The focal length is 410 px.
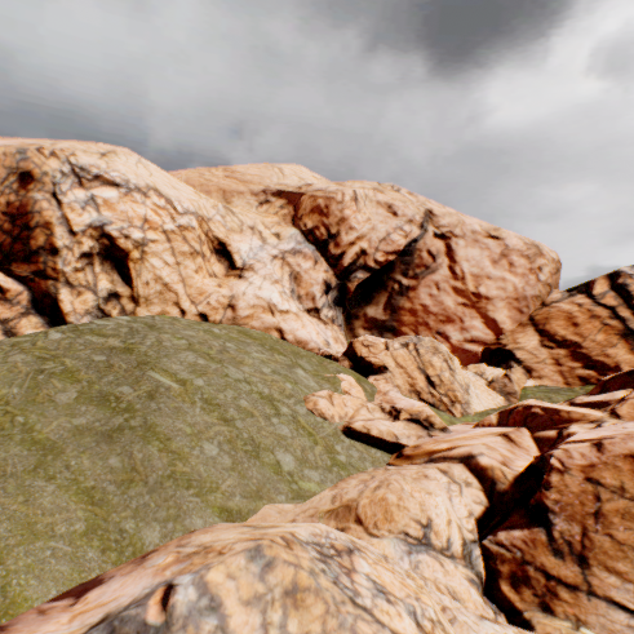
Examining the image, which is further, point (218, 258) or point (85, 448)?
point (218, 258)

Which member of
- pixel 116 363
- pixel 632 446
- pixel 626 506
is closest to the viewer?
pixel 626 506

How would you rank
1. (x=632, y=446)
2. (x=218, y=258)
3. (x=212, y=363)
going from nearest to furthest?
(x=632, y=446) < (x=212, y=363) < (x=218, y=258)

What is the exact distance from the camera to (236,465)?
15.0m

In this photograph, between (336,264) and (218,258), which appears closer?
(218,258)

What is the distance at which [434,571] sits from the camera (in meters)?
10.4

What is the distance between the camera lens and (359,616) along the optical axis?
168 inches

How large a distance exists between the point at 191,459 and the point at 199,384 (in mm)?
4946

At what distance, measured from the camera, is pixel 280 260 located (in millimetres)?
36854

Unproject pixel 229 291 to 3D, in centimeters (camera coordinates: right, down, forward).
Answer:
(-693, -197, 3202)

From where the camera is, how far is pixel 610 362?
34.1 metres

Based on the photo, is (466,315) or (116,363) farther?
(466,315)

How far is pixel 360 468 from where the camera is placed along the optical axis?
58.0 ft

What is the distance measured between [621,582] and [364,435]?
10830mm

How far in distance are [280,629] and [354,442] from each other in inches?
627

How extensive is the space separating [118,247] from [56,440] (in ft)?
50.5

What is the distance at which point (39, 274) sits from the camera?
23.0 meters

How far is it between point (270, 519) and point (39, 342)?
52.6ft

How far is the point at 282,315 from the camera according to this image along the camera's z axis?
33418 mm

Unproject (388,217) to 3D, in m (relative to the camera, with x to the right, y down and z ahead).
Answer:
(6.57, -9.30, 40.10)

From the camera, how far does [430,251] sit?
42004 mm

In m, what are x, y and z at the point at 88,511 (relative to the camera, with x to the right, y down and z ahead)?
(-6.80, 5.79, 11.58)

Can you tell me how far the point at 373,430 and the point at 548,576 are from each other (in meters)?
9.67
